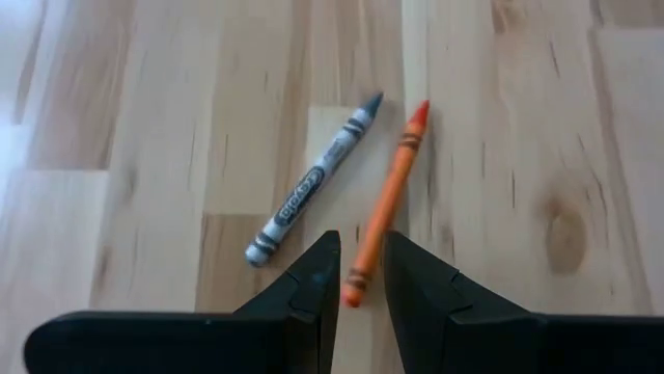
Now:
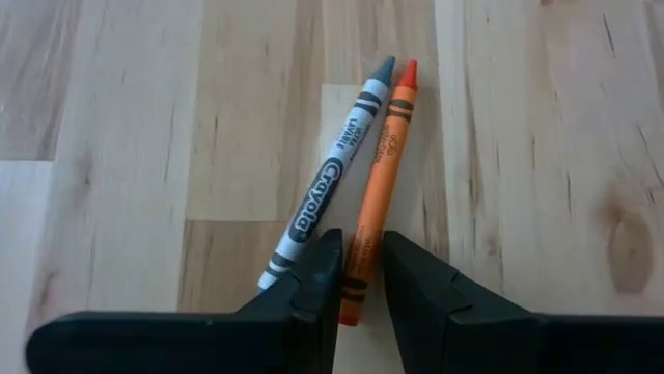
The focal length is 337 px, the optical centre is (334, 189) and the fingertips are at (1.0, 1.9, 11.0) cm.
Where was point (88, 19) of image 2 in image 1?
[134, 61]
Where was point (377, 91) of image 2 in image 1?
[362, 119]
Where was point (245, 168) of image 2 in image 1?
[248, 173]
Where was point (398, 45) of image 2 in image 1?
[371, 75]
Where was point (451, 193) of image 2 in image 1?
[412, 193]
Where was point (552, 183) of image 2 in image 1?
[499, 184]
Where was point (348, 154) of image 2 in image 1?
[331, 165]
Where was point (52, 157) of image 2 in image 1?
[107, 167]
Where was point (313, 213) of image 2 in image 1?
[295, 206]
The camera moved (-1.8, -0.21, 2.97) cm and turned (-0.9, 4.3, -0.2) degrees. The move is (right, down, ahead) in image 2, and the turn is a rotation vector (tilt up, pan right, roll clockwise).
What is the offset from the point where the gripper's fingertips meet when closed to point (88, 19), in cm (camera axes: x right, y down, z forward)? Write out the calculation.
Same point in image 1: (134, 61)
Lens distortion: small
Corrected for the turn = (134, 61) rotated by (0.9, -4.3, 0.2) degrees = (97, 48)
Shift in y = 48 - 19 = 29 px
Pixels from centre = 48 - 189 = -141 px
Depth = (focal length × move down - pixels from centre × move ahead) / shift = (337 × (-0.21) - (-141) × 2.97) / 29 = (-70.77 - (-418.77)) / 29 = 348 / 29 = 12.0 cm
Right of the camera ≈ -8.9 cm
Down from the camera ≈ -6.2 cm
From the fingertips = (right, down, depth) - fingertips = (-8.9, -6.2, 12.0) - (1.0, 1.9, 11.0) = (-9.9, -8.1, 1.0) cm
Would closing now pinch that exact spot? no
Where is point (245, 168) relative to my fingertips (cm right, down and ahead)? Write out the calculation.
Same point in image 1: (248, 173)
Lens distortion: small
Corrected for the turn = (248, 173) rotated by (0.9, -4.3, 0.2) degrees = (220, 167)
Shift in x = 220 - 245 = -25 px
Pixels from centre = 220 - 334 = -114 px
Depth = (focal length × move right - pixels from centre × move ahead) / shift = (337 × (-1.8) - (-114) × 2.97) / (-25) = (-606.6 - (-338.58)) / (-25) = -268.02 / (-25) = 10.7 cm
Right of the camera = (x - centre x) × depth / focal length = (245 - 334) × 10.7 / 337 = -2.8 cm
Down from the camera = (y - centre y) × depth / focal length = (168 - 189) × 10.7 / 337 = -0.7 cm
From the fingertips = (right, down, depth) - fingertips = (-2.8, -0.7, 10.7) - (1.0, 1.9, 11.0) = (-3.8, -2.6, -0.3) cm
Would closing now pinch that exact spot? no
